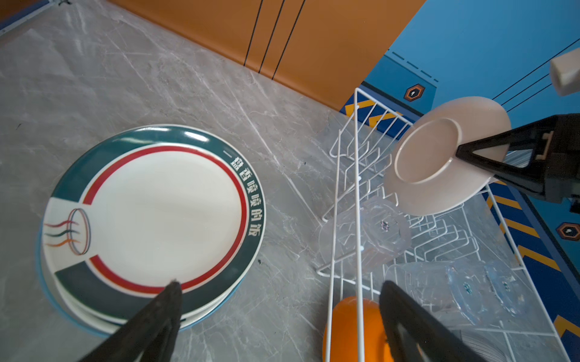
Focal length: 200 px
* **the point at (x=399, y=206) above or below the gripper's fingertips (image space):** above
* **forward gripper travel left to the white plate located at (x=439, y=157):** 8 inches
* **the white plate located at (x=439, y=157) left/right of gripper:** right
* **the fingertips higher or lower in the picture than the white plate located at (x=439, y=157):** lower
